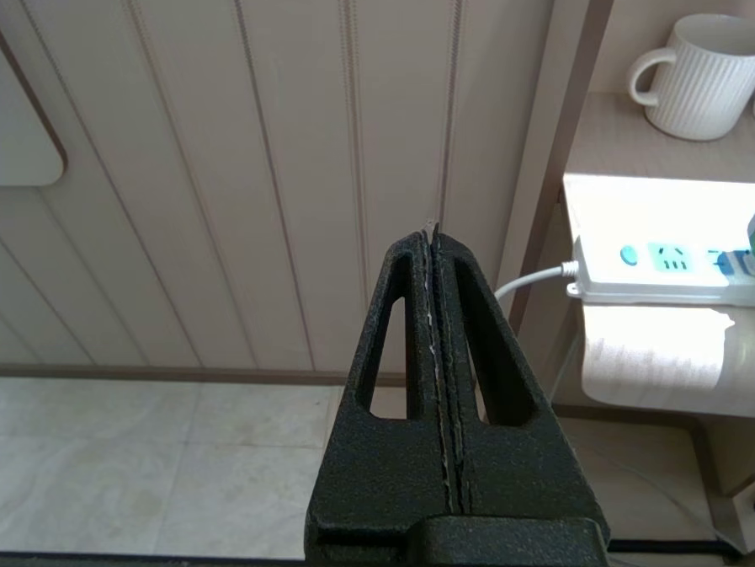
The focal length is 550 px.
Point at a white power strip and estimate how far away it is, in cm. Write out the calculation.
Location: (657, 270)
Endpoints: (679, 303), (681, 240)
Size in pixels = sqrt((681 - 679)^2 + (303 - 240)^2) = 63 px
Real size: about 5.1 cm
Distance from the camera = focal length * real size / size in pixels = 550 * 5.1 / 63 = 44.5 cm
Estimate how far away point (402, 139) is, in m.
0.732
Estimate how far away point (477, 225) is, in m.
0.837
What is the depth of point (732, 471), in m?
0.982
